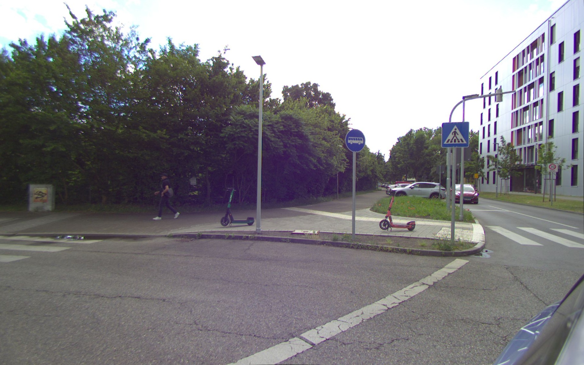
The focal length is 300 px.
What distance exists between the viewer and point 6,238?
26.7 feet

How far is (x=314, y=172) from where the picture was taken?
19558 mm

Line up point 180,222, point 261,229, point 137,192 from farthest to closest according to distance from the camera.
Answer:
point 137,192 → point 180,222 → point 261,229

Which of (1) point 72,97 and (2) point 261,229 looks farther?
(1) point 72,97

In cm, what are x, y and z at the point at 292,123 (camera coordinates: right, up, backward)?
(25, 280, -1581)

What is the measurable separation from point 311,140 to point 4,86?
13.5 m

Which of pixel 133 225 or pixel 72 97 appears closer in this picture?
pixel 133 225

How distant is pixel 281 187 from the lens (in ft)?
59.3

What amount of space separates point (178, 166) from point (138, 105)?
127 inches

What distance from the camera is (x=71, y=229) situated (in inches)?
376

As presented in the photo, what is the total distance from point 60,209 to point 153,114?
20.3ft

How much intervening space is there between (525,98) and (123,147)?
52.1 m

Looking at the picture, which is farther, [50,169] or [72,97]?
[72,97]

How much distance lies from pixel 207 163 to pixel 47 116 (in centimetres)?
731

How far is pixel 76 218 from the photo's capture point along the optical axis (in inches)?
453

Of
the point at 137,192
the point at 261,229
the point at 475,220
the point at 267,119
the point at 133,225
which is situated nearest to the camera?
the point at 261,229

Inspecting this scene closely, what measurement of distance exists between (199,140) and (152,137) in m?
1.96

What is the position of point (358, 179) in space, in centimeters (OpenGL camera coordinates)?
(1024, -12, -4375)

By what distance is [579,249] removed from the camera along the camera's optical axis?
6956 mm

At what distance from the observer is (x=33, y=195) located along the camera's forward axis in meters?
12.6

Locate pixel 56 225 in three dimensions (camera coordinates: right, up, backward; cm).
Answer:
(-769, -150, -1004)

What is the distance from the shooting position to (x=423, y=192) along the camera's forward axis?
25.0 m

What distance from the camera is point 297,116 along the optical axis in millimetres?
16341
